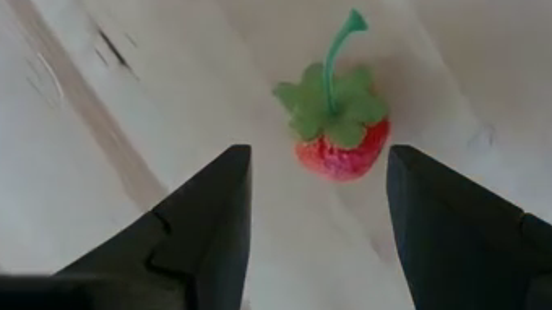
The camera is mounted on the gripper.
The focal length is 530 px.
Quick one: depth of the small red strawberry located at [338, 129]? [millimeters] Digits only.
135
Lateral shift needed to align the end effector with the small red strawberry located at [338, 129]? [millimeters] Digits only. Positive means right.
+4
